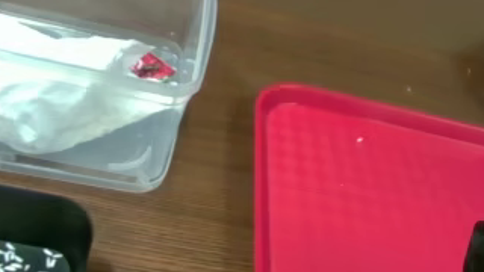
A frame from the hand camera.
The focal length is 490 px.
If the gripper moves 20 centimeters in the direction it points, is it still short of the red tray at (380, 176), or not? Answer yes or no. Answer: Yes.
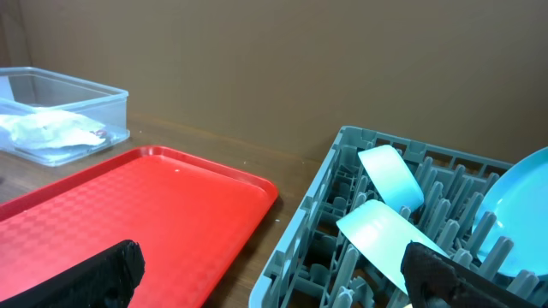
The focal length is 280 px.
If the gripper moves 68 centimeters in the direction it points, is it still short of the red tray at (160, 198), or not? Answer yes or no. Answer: No.
